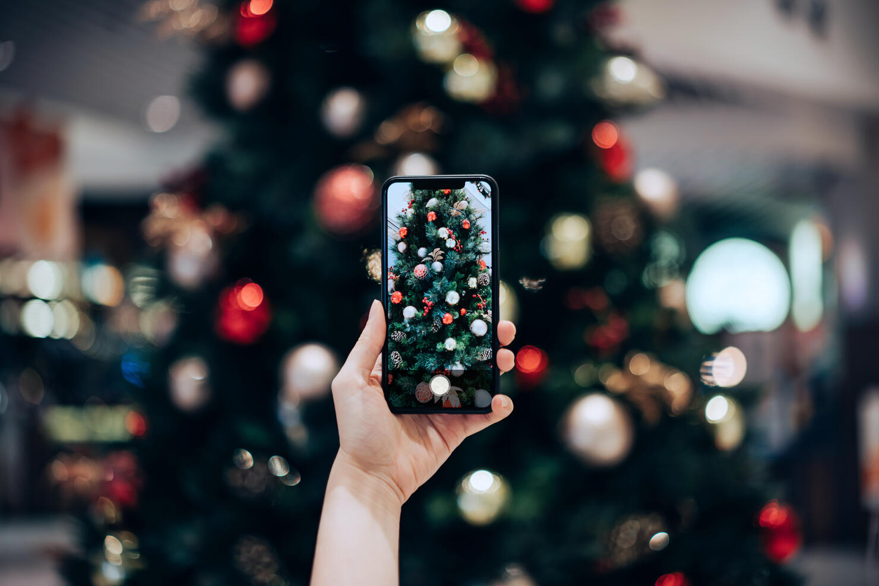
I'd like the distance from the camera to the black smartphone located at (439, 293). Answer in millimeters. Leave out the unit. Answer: 528
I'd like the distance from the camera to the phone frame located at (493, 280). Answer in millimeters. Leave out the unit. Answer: 527
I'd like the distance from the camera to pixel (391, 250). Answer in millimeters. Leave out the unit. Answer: 529
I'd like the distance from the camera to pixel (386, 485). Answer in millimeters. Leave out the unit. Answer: 526
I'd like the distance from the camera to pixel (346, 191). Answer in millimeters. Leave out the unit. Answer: 789
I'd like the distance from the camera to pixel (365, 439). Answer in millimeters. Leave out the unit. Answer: 520
